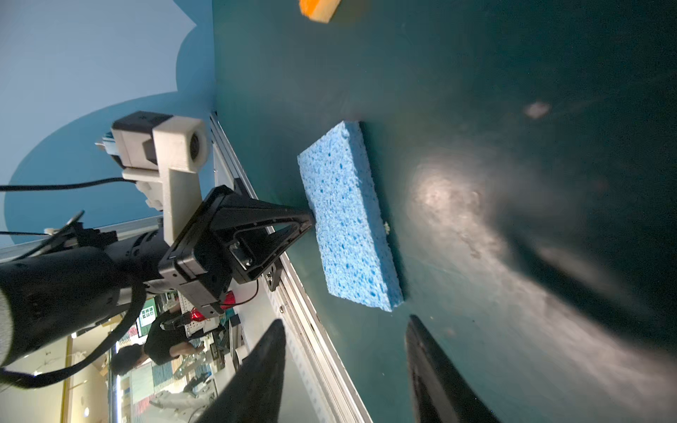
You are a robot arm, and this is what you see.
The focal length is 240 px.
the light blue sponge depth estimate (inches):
6.5
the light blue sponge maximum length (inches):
4.6
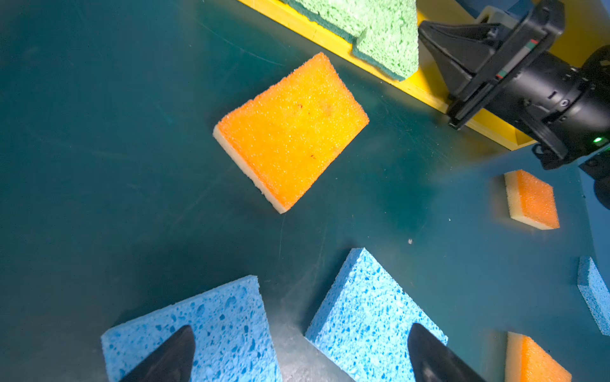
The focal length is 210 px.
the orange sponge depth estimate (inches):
5.9
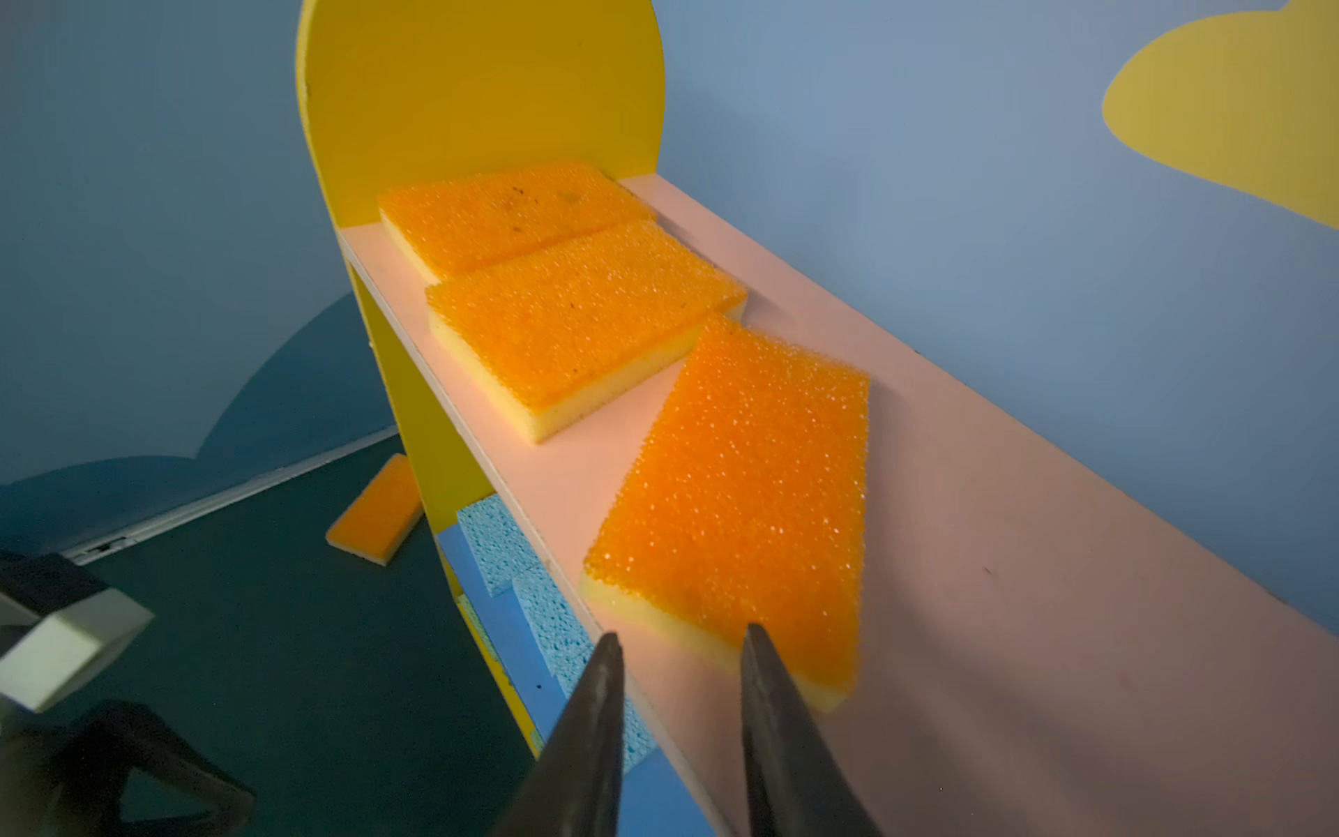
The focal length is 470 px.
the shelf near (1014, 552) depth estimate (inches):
6.5
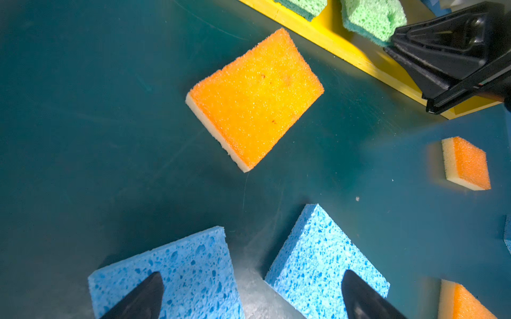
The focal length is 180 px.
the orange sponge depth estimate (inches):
5.5
